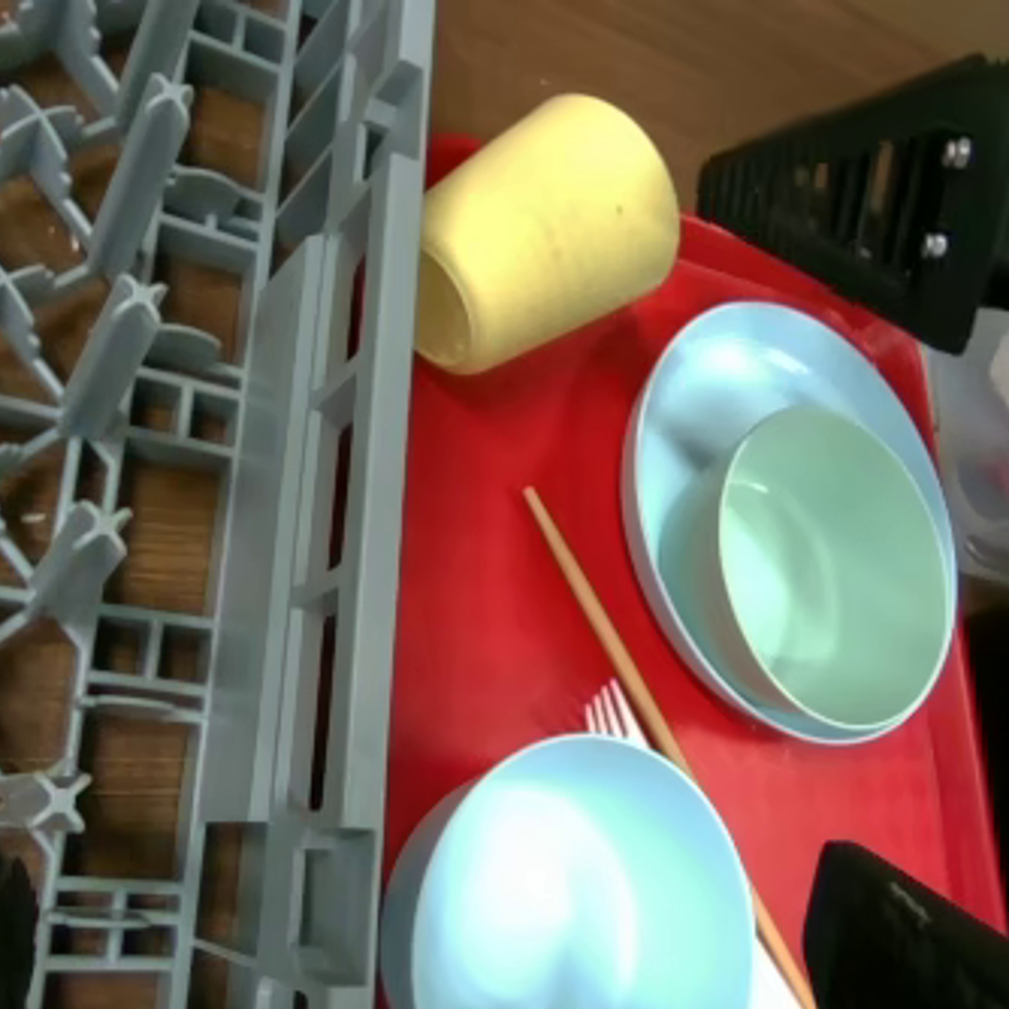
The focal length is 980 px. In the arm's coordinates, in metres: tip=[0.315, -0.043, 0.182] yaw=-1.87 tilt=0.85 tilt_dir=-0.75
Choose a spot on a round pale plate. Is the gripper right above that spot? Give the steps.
Round pale plate: at (759, 361)
Going straight down, the gripper lands at: (86, 853)
Error right in the picture: about 0.262 m
Error up in the picture: about 0.208 m
Picture right, in the arm's axes = (cos(yaw), sin(yaw)) = (cos(-1.87), sin(-1.87)) = (-0.295, -0.956)
Picture up, in the arm's axes = (-sin(yaw), cos(yaw)) = (0.956, -0.295)
Move = error right * picture right + error up * picture up = 0.262 * (-0.295, -0.956) + 0.208 * (0.956, -0.295) = (0.122, -0.312) m
New position = tip + move = (0.315, -0.043) + (0.122, -0.312) = (0.437, -0.355) m
Distance to move = sqrt(0.122^2 + (-0.312)^2) = 0.335 m
Lined up (within 0.02 m)? 0.335 >= 0.02, so no
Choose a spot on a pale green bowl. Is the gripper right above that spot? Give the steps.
Pale green bowl: at (805, 578)
Going straight down, the gripper lands at: (86, 853)
Error right in the picture: about 0.282 m
Error up in the picture: about 0.112 m
Picture right, in the arm's axes = (cos(yaw), sin(yaw)) = (cos(-1.87), sin(-1.87)) = (-0.295, -0.956)
Picture up, in the arm's axes = (-sin(yaw), cos(yaw)) = (0.956, -0.295)
Move = error right * picture right + error up * picture up = 0.282 * (-0.295, -0.956) + 0.112 * (0.956, -0.295) = (0.024, -0.303) m
New position = tip + move = (0.315, -0.043) + (0.024, -0.303) = (0.339, -0.346) m
Distance to move = sqrt(0.024^2 + (-0.303)^2) = 0.304 m
Lined up (within 0.02 m)? 0.304 >= 0.02, so no
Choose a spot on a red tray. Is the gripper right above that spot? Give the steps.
Red tray: at (524, 424)
Going straight down, the gripper lands at: (86, 853)
Error right in the picture: about 0.143 m
Error up in the picture: about 0.154 m
Picture right, in the arm's axes = (cos(yaw), sin(yaw)) = (cos(-1.87), sin(-1.87)) = (-0.295, -0.956)
Picture up, in the arm's axes = (-sin(yaw), cos(yaw)) = (0.956, -0.295)
Move = error right * picture right + error up * picture up = 0.143 * (-0.295, -0.956) + 0.154 * (0.956, -0.295) = (0.105, -0.182) m
New position = tip + move = (0.315, -0.043) + (0.105, -0.182) = (0.420, -0.225) m
Distance to move = sqrt(0.105^2 + (-0.182)^2) = 0.210 m
Lined up (within 0.02 m)? 0.210 >= 0.02, so no
